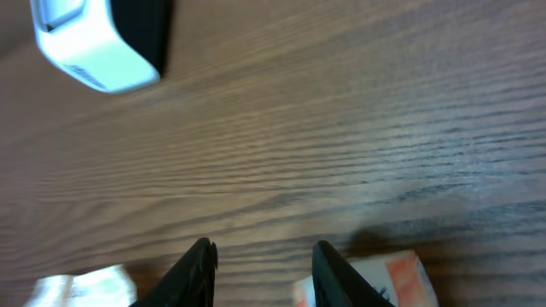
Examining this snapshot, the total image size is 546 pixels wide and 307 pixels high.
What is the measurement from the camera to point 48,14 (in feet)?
0.722

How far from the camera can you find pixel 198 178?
7.78 inches

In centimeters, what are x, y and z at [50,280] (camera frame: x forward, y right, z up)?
(21.8, -17.5, -10.2)

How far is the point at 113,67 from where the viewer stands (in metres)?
0.232

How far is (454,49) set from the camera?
0.136 metres

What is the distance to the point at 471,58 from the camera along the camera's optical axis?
132 millimetres

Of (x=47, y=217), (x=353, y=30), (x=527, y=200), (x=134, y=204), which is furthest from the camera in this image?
(x=47, y=217)

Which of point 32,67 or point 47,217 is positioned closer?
point 47,217

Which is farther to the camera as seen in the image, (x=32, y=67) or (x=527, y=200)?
(x=32, y=67)

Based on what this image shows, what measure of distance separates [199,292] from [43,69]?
0.448 meters

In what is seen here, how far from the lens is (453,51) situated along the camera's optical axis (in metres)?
0.136

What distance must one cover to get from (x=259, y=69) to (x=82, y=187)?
8.32 inches

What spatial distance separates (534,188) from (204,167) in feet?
0.578

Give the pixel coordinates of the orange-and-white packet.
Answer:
(392, 277)

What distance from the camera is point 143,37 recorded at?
22.3 cm

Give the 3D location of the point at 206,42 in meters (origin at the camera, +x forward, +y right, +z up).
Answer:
(0.227, -0.053, 0.091)

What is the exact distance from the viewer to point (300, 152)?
16.4 cm

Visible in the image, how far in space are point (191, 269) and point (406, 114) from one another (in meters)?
0.124
